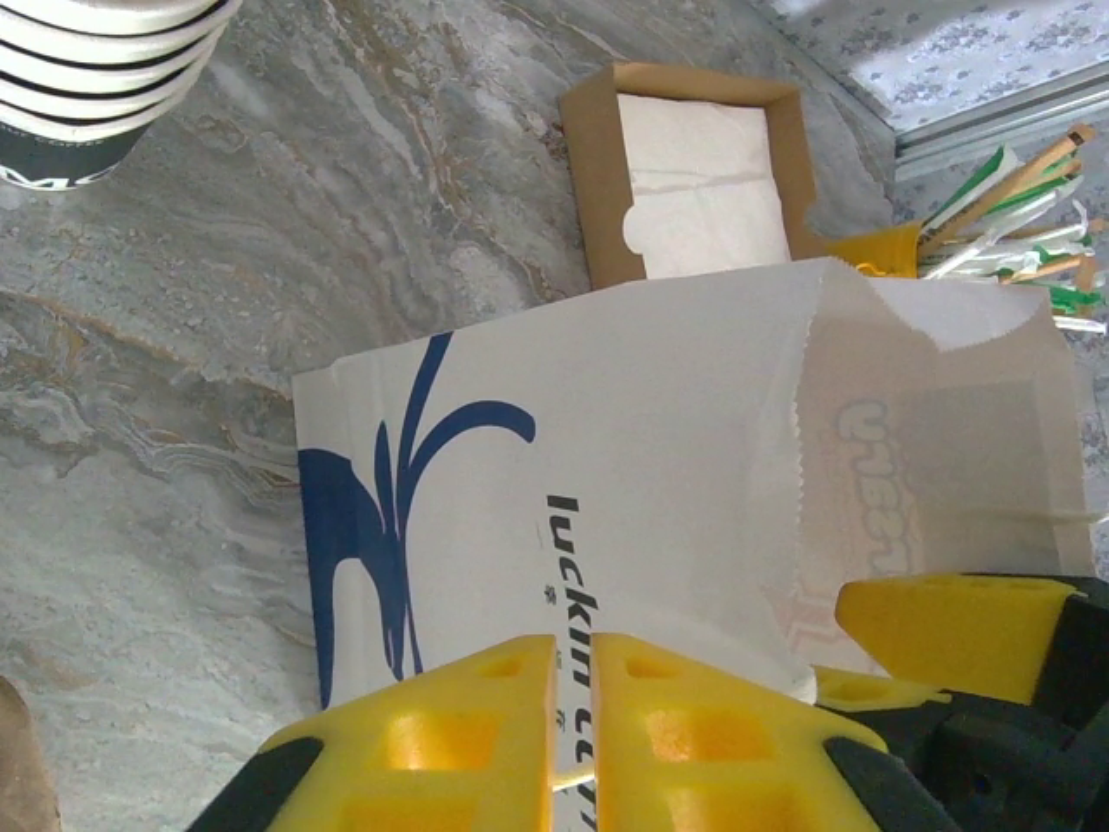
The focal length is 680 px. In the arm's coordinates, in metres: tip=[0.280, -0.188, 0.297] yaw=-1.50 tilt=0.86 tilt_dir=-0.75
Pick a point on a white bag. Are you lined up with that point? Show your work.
White bag: at (572, 468)
Spot straight below the gripper: (174, 540)
Error right in the image ≈ 0.050 m
Error up in the image ≈ 0.031 m
Image right, in the arm's axes = (cos(yaw), sin(yaw)) = (cos(-1.50), sin(-1.50)) = (0.071, -0.997)
Image up, in the arm's axes = (-sin(yaw), cos(yaw)) = (0.997, 0.071)
Move = error right × image right + error up × image up = 0.050 × (0.071, -0.997) + 0.031 × (0.997, 0.071) = (0.034, -0.048) m
Goal = tip + move = (0.280, -0.188) + (0.034, -0.048) = (0.314, -0.236) m
Distance to move = √(0.034² + (-0.048)²) = 0.059 m
Lined up (within 0.02 m)? 0.059 ≥ 0.02, so no
